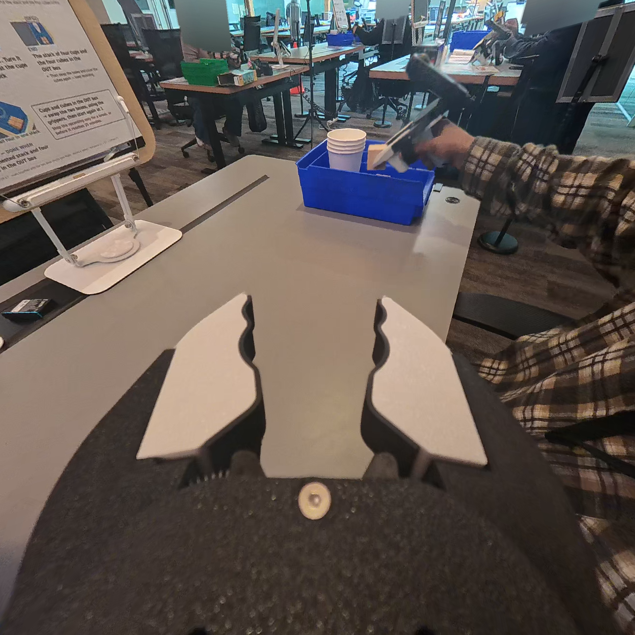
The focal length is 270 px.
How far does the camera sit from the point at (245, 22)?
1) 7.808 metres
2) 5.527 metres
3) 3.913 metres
3) 3.913 metres
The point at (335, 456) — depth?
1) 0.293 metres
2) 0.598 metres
1) 0.293 metres
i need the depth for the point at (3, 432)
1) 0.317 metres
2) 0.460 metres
1) 0.317 metres
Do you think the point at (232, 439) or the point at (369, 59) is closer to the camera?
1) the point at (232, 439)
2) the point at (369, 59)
1) the point at (232, 439)
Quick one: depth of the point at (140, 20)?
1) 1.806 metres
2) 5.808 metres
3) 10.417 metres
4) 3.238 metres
4) 3.238 metres
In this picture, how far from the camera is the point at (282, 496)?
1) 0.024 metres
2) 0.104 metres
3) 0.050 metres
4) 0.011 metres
3) 0.050 metres
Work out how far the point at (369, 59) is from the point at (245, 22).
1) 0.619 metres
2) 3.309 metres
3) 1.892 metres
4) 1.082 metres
3) 1.892 metres
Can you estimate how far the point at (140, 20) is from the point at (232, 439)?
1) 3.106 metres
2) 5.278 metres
2) 5.278 metres
